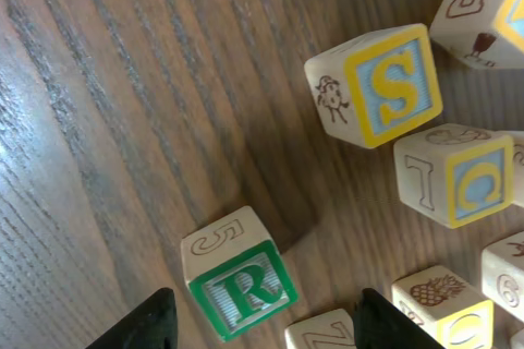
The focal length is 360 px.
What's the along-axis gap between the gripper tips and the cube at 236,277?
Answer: About 17 mm.
